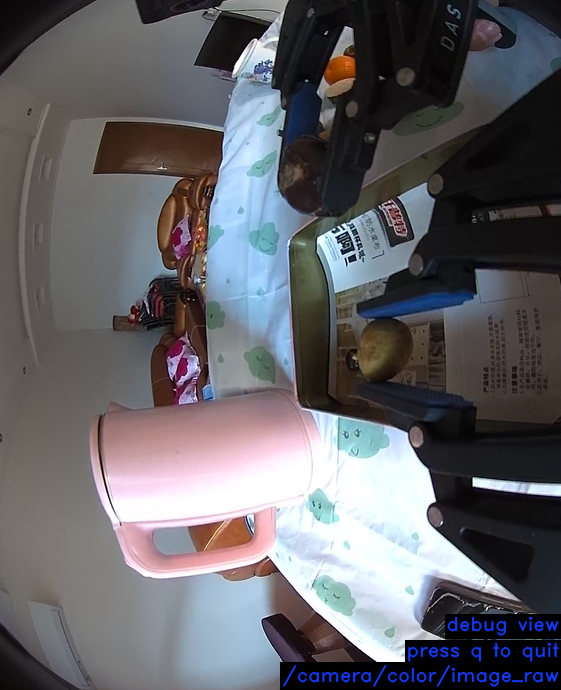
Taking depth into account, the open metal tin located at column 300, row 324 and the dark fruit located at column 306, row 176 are 138 millimeters apart.
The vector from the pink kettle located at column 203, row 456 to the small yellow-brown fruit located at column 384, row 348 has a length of 192 millimeters.
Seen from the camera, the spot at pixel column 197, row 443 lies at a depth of 230 millimeters.
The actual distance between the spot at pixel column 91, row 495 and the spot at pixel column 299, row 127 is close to 2871 millimeters.
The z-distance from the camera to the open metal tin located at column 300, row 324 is 230 millimeters.
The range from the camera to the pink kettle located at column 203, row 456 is 224 millimeters.
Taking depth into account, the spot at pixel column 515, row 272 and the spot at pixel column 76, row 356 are 4589 millimeters apart.
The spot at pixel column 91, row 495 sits 1764 millimeters from the camera.
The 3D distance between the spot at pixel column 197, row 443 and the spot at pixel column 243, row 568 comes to 1725 millimeters.
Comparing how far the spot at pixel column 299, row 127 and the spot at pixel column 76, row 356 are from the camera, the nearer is the spot at pixel column 299, row 127.
